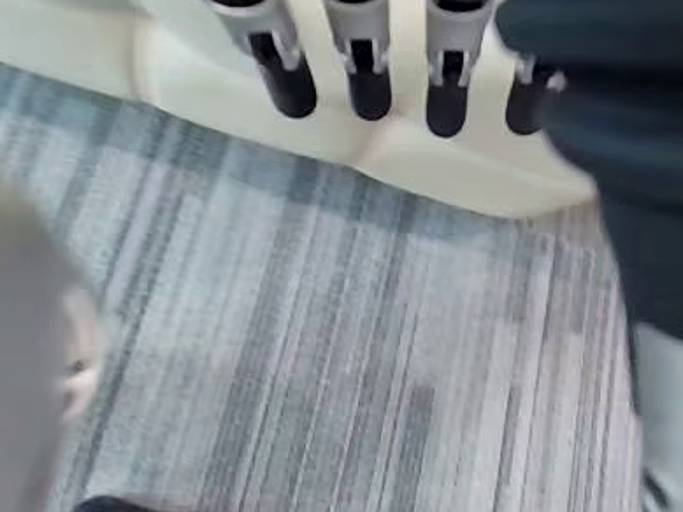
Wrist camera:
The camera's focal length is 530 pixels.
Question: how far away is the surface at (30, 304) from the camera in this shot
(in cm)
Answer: In camera coordinates, the surface at (30, 304) has a depth of 17.4 centimeters.

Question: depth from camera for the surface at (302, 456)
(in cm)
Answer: From the viewpoint of this photo, the surface at (302, 456) is 61.3 centimeters away.

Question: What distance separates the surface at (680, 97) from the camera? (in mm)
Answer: The camera sees the surface at (680, 97) at a depth of 45 millimeters.

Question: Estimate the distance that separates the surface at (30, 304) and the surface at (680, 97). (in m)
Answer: In the real scene, the surface at (30, 304) and the surface at (680, 97) are separated by 0.178 meters, point to point.

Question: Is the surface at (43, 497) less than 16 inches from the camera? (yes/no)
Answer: yes

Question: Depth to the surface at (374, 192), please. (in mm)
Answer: Along the camera's viewing axis, the surface at (374, 192) is 661 millimeters out.

